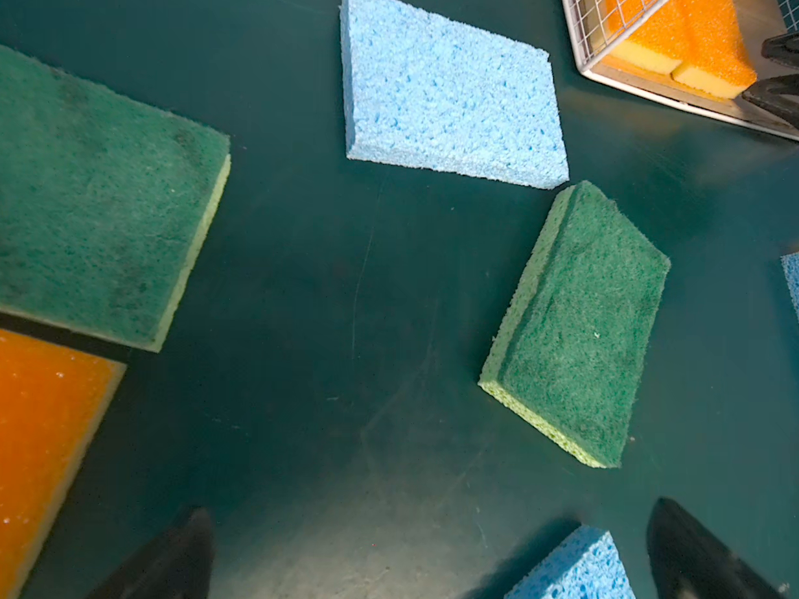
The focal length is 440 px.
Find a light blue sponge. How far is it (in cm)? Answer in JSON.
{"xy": [577, 583], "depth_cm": 17.3}
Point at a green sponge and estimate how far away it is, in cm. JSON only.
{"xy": [564, 364], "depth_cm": 18.9}
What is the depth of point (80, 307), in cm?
12.1
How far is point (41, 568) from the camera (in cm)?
11.9
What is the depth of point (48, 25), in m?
0.150
